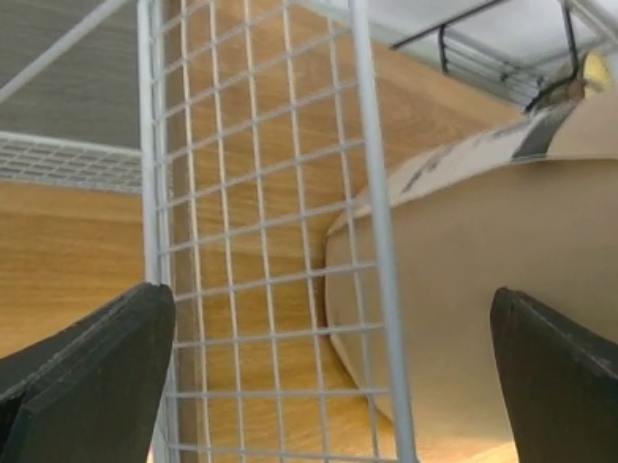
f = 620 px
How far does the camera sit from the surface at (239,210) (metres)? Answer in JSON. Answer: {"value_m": 0.188}
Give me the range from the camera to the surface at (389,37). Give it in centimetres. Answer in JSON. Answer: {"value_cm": 71.2}
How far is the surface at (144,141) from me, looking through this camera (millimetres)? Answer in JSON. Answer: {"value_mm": 174}
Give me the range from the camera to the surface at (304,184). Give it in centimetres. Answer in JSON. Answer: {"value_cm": 21.2}
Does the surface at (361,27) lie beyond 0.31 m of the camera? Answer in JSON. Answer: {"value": false}
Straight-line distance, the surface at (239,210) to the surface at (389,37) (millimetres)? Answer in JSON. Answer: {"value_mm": 579}
